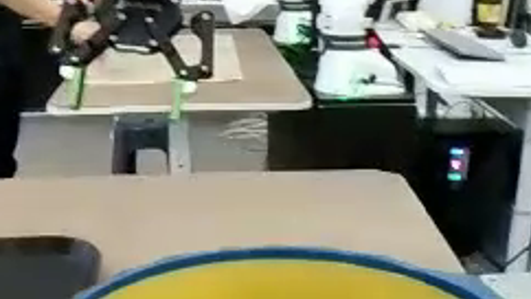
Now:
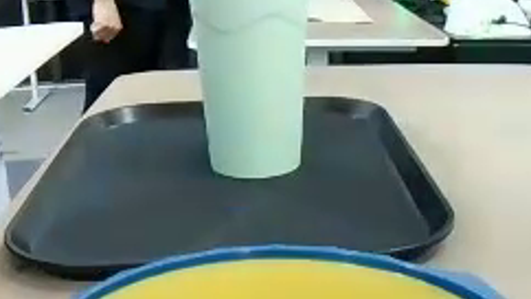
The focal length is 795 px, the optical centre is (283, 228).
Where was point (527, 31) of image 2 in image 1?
[398, 90]
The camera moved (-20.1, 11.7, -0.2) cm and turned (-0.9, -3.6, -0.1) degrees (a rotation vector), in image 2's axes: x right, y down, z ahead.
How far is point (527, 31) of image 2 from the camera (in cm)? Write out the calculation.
Match in image 1: (398, 90)
Lens distortion: too large to triangulate
Depth by eye ≈ 178.8 cm
